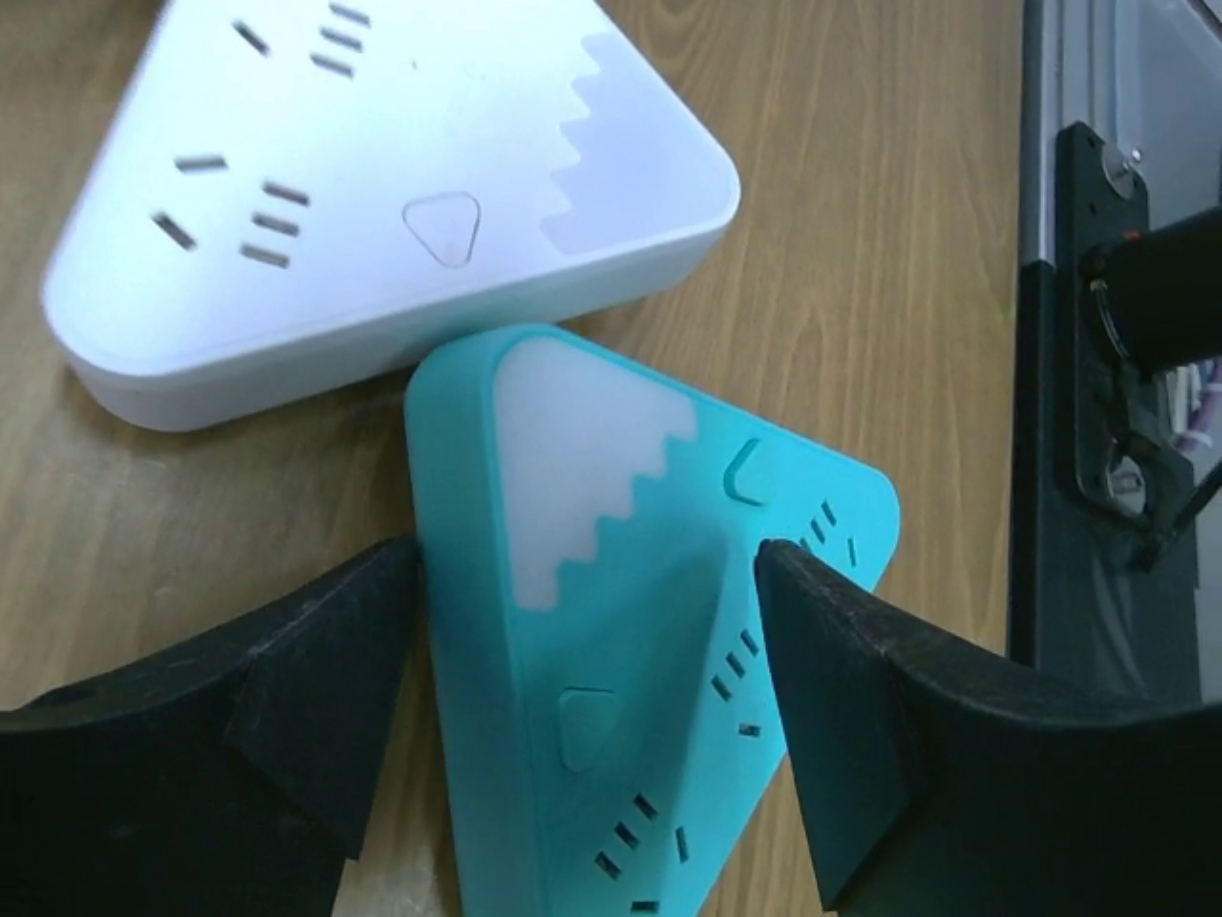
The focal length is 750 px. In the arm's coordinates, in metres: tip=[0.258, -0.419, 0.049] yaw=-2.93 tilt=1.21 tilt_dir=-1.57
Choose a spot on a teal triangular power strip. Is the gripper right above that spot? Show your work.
Teal triangular power strip: at (631, 652)
Spot straight below the gripper: (587, 550)
Gap right in the picture ≈ 0.006 m
Gap up in the picture ≈ -0.021 m
Picture right, in the arm's axes = (cos(yaw), sin(yaw)) = (cos(-2.93), sin(-2.93)) = (-0.978, -0.210)
Picture up, in the arm's axes = (-sin(yaw), cos(yaw)) = (0.210, -0.978)
Move = gap right * picture right + gap up * picture up = 0.006 * (-0.978, -0.210) + (-0.021) * (0.210, -0.978) = (-0.010, 0.019) m
New position = tip + move = (0.258, -0.419) + (-0.010, 0.019) = (0.248, -0.400) m
Length of the move = sqrt((-0.010)^2 + 0.019^2) = 0.021 m
Lined up (within 0.02 m)? 0.021 >= 0.02, so no
